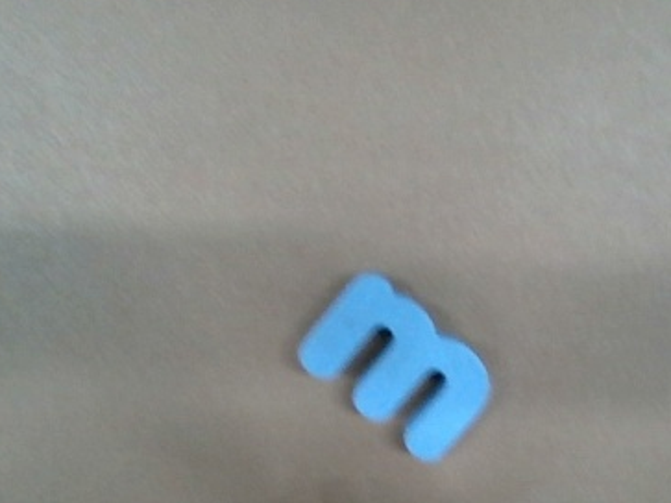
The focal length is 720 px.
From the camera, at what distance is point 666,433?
143 millimetres

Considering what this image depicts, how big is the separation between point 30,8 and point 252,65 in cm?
4.3

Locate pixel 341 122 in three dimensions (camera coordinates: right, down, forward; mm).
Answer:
(1, -25, 147)

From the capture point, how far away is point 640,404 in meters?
0.14

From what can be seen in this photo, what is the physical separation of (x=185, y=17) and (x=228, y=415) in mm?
79

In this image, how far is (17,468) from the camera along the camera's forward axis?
15.2 centimetres

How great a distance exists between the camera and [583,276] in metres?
0.14

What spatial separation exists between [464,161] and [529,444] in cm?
6.0

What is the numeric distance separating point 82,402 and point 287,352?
44 millimetres

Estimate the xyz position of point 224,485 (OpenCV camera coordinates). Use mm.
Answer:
(-23, 49, 149)

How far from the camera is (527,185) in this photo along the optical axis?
14.5cm

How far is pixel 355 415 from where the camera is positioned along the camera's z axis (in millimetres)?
148

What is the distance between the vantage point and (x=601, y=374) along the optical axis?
0.14 metres

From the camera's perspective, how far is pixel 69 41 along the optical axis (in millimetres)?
149

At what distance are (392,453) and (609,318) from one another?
2.10 inches

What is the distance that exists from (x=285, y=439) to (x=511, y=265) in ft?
0.19

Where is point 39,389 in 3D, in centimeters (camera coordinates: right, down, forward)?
(-6.1, 2.9, 15.1)

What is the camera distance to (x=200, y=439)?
15.0cm
